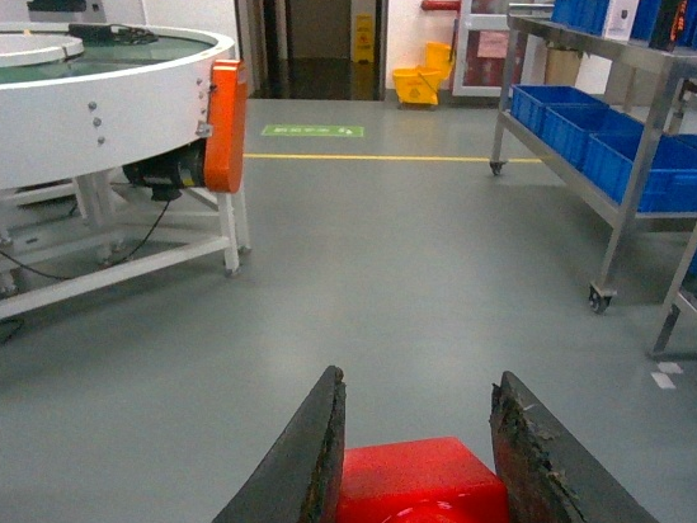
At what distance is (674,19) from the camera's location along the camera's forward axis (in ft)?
5.121

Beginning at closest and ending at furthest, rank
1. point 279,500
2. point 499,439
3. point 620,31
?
point 279,500, point 499,439, point 620,31

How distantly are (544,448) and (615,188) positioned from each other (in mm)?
1988

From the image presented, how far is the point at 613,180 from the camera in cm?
181.5

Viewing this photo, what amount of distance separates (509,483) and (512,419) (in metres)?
0.011

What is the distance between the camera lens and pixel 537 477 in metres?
0.073

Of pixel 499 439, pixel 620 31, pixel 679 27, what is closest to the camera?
pixel 499 439

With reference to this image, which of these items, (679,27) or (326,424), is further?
(679,27)

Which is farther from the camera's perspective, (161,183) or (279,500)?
(161,183)

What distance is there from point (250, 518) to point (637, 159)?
1.816 metres

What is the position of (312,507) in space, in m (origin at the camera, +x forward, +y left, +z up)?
(0.070, 0.005, -0.034)

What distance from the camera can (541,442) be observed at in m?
0.074

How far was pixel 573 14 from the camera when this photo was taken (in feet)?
7.721

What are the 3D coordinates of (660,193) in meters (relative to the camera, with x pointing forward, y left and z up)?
(1.668, -1.039, 0.226)

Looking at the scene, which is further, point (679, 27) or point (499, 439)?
point (679, 27)

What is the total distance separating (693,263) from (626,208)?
11.22 inches

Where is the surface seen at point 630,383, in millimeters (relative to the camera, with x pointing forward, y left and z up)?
(1533, -870, -380)

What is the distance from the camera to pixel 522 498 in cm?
7.8

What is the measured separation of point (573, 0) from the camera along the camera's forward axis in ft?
7.709

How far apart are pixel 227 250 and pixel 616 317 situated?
4.871 ft

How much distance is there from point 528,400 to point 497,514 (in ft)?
0.065

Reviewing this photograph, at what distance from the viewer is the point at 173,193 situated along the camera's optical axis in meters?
1.799

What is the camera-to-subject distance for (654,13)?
1816 mm
